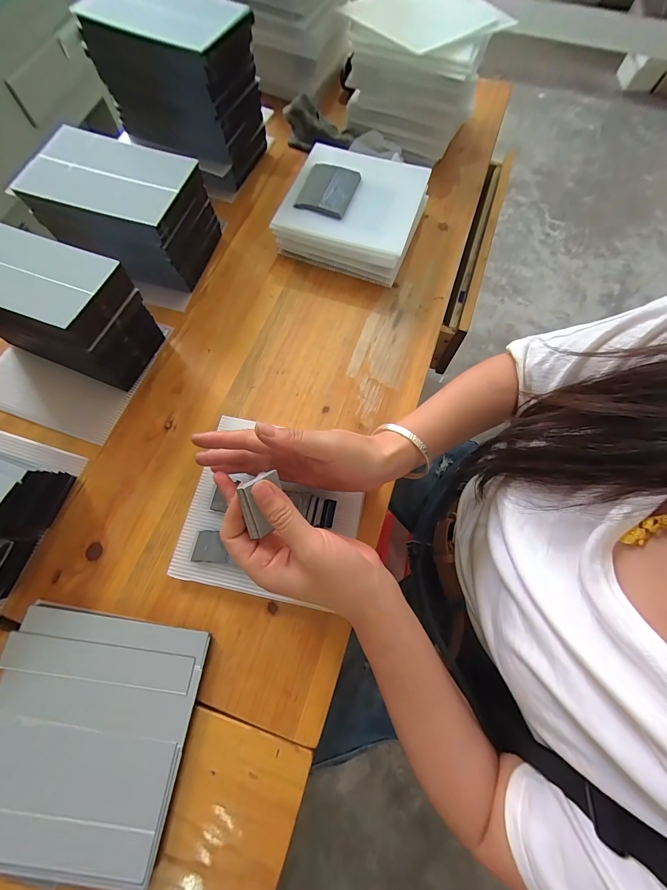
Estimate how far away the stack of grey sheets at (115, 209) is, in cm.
39.3
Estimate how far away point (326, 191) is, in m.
0.409
